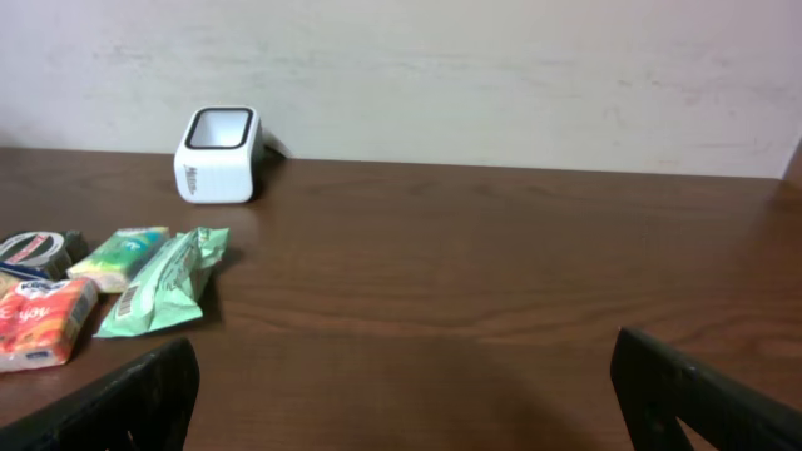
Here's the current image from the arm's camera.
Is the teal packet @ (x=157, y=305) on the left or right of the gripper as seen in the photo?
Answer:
Left
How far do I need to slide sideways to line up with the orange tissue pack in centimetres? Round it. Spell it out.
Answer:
Twenty-six centimetres left
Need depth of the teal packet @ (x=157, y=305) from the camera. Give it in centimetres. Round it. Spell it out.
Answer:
Thirty centimetres
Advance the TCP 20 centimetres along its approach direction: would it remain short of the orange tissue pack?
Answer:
No
